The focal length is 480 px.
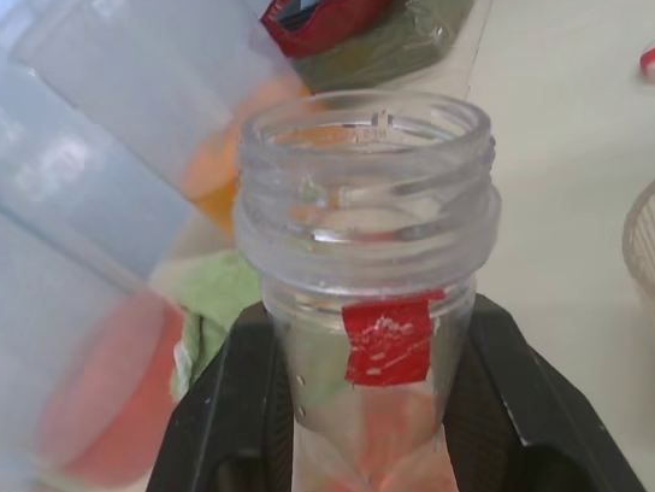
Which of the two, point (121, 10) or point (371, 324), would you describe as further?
point (121, 10)

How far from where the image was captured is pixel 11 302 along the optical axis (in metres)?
0.29

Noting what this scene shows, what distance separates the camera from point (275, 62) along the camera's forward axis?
413mm

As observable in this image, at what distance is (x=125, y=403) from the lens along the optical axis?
33.2cm

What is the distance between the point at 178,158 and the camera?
39.6 centimetres

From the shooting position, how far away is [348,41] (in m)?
0.49

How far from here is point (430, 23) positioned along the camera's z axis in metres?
0.45

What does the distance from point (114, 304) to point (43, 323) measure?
54 millimetres

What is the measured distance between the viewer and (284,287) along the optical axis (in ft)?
0.22

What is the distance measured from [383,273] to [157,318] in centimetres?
35.1

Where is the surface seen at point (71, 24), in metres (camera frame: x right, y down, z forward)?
(-0.169, -0.146, 0.311)

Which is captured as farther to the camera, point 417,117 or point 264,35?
point 264,35

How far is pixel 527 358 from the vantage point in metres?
0.07

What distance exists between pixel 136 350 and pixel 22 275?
3.63 inches

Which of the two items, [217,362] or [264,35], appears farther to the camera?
[264,35]

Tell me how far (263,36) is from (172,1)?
9.2cm

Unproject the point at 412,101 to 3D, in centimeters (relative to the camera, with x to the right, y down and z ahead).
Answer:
(1.4, -2.4, 7.9)

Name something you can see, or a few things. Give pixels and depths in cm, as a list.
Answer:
- uncapped juice bottle [365,332]: 6.3 cm
